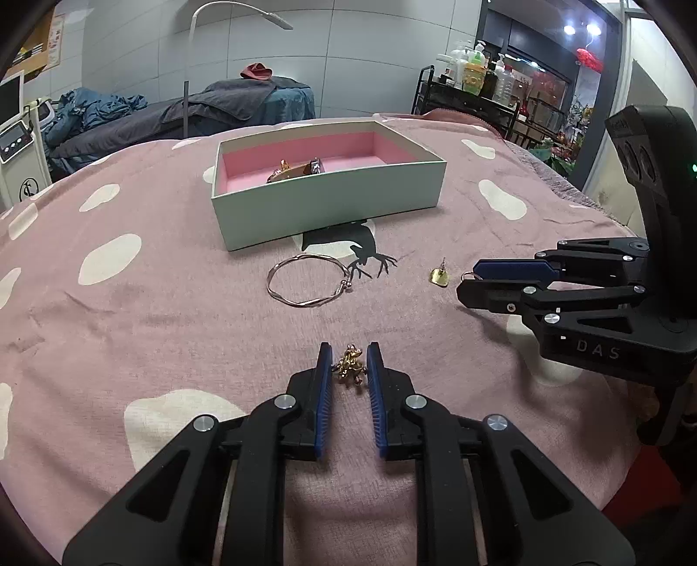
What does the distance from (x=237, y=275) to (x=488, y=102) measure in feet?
3.317

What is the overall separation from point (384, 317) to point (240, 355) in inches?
3.26

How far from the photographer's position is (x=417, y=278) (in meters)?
0.176

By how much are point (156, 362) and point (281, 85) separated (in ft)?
3.519

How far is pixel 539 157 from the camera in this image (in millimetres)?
1660

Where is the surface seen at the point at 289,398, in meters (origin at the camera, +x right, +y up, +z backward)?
(-0.019, -0.038, -0.080)

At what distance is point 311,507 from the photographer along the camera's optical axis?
7.2 cm

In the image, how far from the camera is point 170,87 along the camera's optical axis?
111.1 centimetres

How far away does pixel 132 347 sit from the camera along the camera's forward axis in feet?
0.372

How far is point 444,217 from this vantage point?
0.767 feet

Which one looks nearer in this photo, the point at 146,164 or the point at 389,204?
the point at 389,204

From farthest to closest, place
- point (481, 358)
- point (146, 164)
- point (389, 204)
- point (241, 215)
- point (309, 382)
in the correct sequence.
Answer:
point (146, 164) > point (389, 204) > point (241, 215) > point (481, 358) > point (309, 382)

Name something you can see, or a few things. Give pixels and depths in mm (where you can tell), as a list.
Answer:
- silver bangle (307,281)
- small gold brooch (349,368): 124 mm
- open box (331,205): 204 mm

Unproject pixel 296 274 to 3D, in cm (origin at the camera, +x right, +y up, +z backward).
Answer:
(-3.5, 0.5, -17.8)

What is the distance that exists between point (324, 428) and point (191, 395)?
70mm

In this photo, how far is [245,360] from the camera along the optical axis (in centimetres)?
12.3

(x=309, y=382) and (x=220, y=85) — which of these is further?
(x=220, y=85)

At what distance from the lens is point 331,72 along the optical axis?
1089mm
